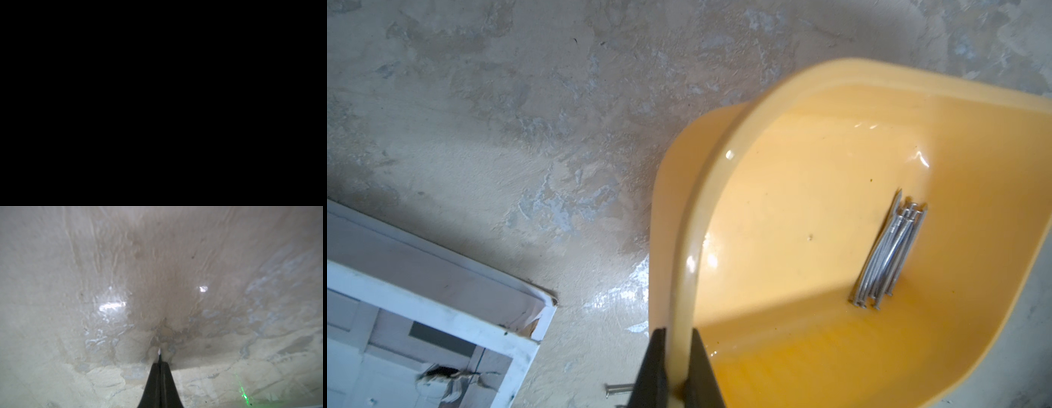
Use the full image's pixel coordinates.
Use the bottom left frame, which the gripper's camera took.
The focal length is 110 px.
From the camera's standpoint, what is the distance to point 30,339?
0.271ft

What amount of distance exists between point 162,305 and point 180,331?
0.022m

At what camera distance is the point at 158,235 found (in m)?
0.051

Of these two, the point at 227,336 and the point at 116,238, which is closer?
the point at 116,238

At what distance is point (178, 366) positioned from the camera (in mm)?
95

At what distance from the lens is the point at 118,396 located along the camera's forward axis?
0.125 m

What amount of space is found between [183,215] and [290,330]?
0.332 feet

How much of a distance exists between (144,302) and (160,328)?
0.067ft

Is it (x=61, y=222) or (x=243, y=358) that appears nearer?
(x=61, y=222)

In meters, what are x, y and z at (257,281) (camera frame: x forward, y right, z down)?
(0.061, 0.053, -0.012)

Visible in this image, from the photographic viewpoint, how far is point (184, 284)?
0.062m

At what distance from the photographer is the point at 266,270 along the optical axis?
59 millimetres

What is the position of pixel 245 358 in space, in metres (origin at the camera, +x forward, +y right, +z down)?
(0.093, 0.071, 0.041)

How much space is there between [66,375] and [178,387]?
0.107m

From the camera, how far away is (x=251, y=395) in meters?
0.121

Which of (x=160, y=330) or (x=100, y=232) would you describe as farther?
(x=160, y=330)

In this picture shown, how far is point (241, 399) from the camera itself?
0.410 ft
